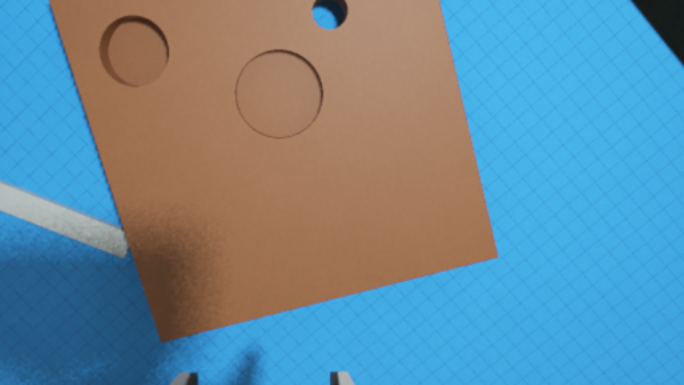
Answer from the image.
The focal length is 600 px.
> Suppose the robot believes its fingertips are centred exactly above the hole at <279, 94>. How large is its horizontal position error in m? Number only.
0.074
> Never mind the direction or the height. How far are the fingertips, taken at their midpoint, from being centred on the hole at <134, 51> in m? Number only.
0.116
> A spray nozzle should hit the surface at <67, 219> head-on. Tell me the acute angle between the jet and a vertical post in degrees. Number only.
1
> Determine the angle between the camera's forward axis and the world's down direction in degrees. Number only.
12
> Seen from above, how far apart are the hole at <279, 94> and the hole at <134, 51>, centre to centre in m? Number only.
0.071
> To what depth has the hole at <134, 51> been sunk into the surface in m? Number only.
0.013
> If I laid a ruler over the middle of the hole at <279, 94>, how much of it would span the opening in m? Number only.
0.041
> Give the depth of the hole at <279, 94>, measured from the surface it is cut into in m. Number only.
0.006
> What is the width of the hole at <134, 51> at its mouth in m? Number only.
0.033
